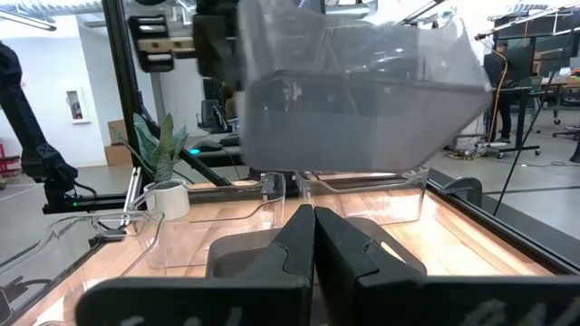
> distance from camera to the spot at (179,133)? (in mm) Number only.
678
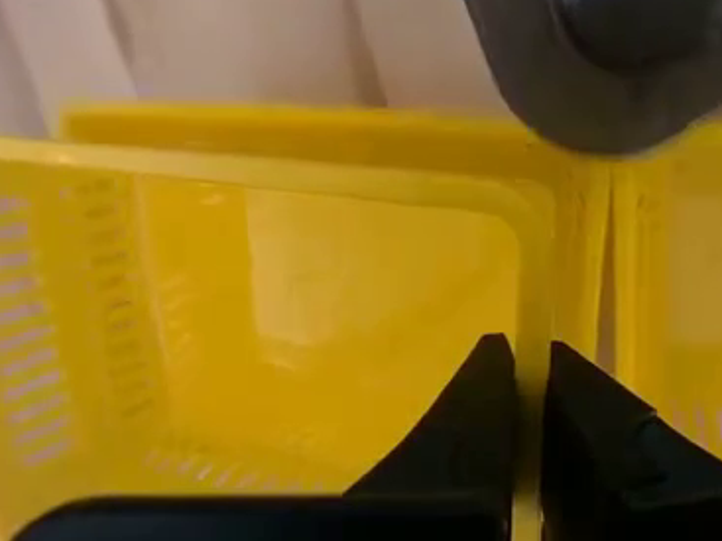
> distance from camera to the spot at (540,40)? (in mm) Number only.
178
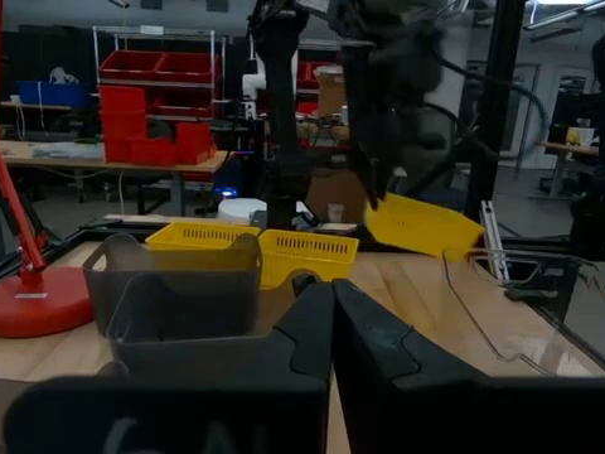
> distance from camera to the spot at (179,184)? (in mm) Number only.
2428
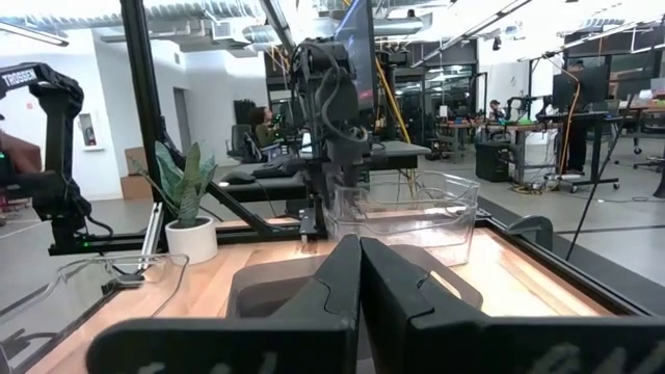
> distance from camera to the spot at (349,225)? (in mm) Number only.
551
